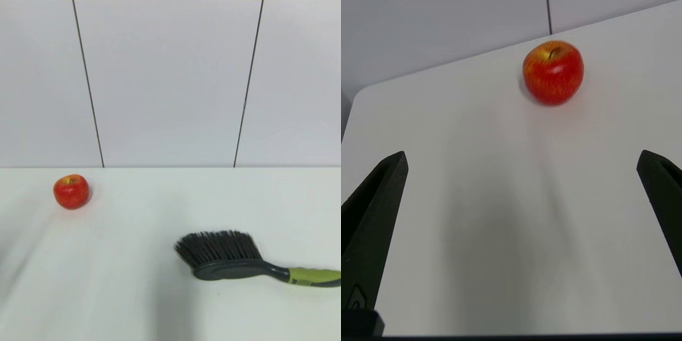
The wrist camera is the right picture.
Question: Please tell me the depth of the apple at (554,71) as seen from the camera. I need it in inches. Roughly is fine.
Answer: 15 inches

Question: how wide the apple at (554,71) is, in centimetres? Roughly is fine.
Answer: 8 centimetres

